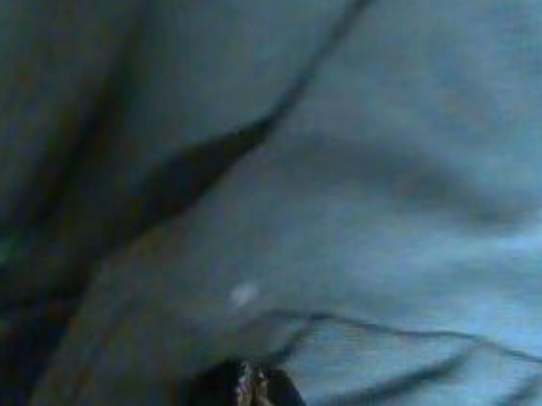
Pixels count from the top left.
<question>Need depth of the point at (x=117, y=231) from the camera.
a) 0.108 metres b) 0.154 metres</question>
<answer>a) 0.108 metres</answer>
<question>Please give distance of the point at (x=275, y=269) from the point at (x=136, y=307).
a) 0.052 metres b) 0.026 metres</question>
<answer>b) 0.026 metres</answer>
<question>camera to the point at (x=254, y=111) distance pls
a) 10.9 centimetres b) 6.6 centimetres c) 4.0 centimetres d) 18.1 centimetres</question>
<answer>a) 10.9 centimetres</answer>
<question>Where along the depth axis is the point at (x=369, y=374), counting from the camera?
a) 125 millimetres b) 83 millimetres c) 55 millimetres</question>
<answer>a) 125 millimetres</answer>
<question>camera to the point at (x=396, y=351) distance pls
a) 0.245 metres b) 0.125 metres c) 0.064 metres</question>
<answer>b) 0.125 metres</answer>
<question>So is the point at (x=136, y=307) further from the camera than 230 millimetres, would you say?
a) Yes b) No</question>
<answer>b) No</answer>
